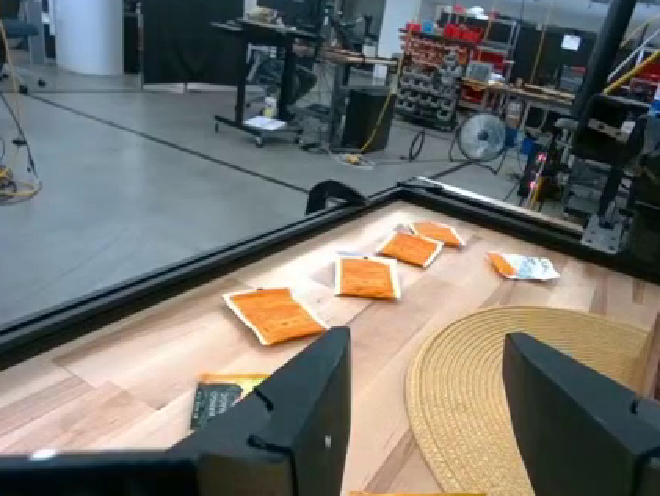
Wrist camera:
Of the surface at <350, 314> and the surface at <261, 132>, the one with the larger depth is the surface at <261, 132>.
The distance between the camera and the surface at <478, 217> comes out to 0.55 metres.
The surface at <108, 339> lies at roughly 0.32 metres from the camera.
